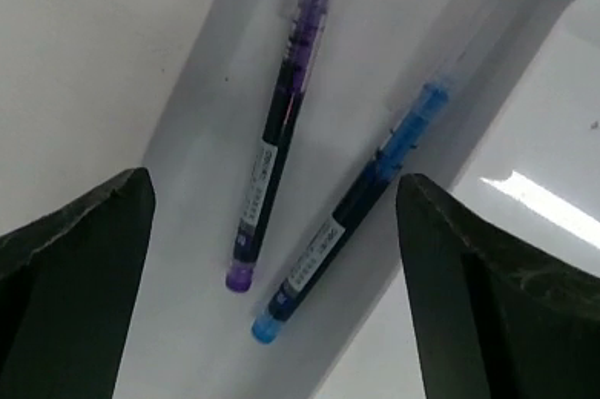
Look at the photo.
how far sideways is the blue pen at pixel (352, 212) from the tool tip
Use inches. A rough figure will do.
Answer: 1 in right or so.
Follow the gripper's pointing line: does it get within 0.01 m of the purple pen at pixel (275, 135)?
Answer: no
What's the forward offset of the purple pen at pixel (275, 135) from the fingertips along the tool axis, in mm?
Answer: 35 mm ahead.
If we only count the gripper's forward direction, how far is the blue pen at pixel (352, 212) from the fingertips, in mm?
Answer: Approx. 18 mm.
